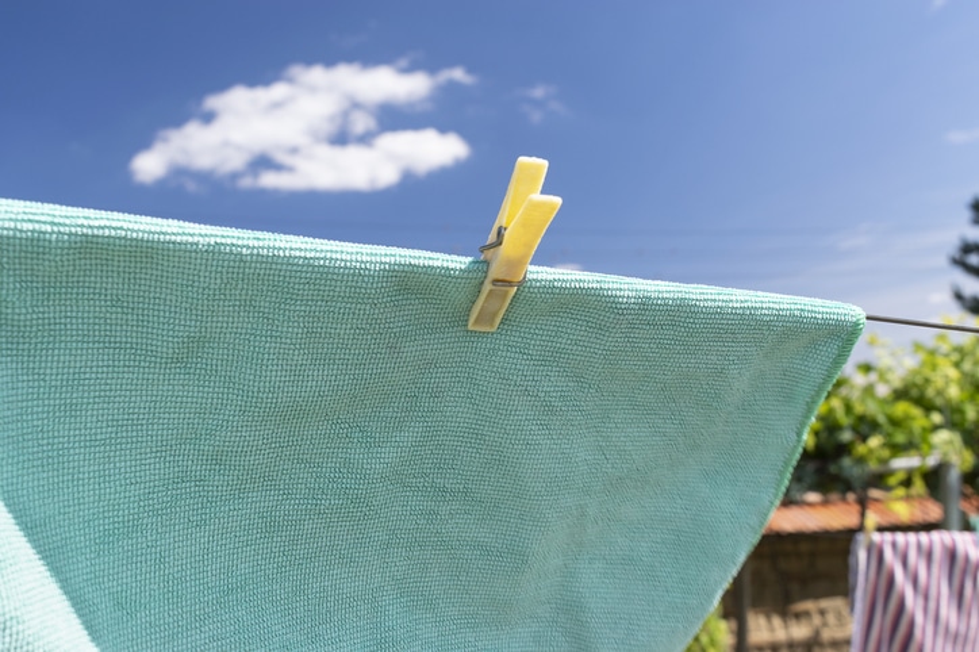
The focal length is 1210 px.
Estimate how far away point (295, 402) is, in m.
0.480
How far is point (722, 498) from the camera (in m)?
0.542
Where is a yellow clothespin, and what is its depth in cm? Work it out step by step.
Position in the image: (513, 241)
Edges: (483, 330), (541, 158)
Size in pixels = sqrt((541 - 483)**2 + (330 - 158)**2) = 182 px
Actual size ~ 7.2 cm
Distance = focal length * actual size / size in pixels = 1210 * 7.2 / 182 = 47.9 cm
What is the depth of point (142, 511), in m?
0.472
